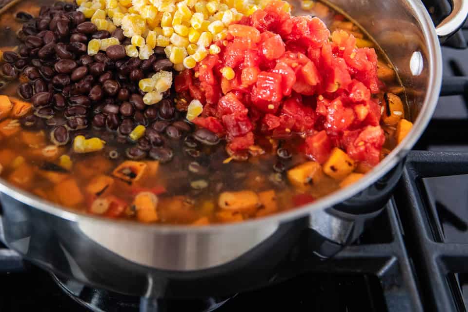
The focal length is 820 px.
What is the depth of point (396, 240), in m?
0.437
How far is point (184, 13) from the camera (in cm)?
50.1
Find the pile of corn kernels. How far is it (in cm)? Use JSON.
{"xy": [170, 10], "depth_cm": 50.5}
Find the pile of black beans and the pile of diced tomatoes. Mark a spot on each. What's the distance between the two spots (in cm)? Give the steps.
Pile of black beans: at (90, 84), depth ≈ 48.4 cm
Pile of diced tomatoes: at (289, 86), depth ≈ 45.7 cm
Offset across the image ≈ 11.4 cm
Depth offset = 48.4 - 45.7 = 2.7 cm
Distance = √(offset across the image² + depth offset²) = √(11.4² + 2.7²) = 11.7 cm
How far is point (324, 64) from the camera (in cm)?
47.0
